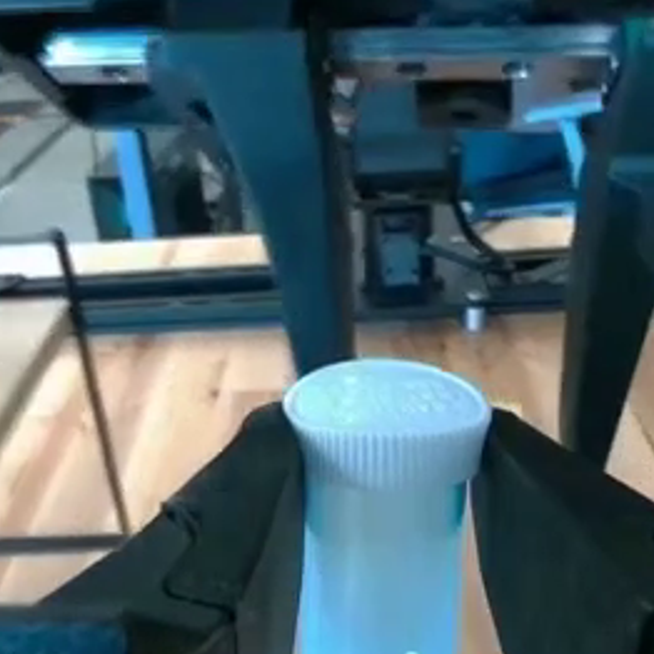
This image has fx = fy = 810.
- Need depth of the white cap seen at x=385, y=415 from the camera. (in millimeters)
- 97 mm
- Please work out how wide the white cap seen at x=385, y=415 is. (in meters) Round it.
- 0.02 m
